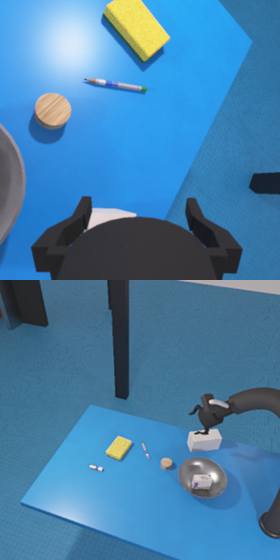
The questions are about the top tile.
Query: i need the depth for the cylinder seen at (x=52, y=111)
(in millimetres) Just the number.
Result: 299
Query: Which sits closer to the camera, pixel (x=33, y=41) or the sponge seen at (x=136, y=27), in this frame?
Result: pixel (x=33, y=41)
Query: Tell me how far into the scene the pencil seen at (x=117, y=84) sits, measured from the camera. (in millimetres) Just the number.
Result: 366
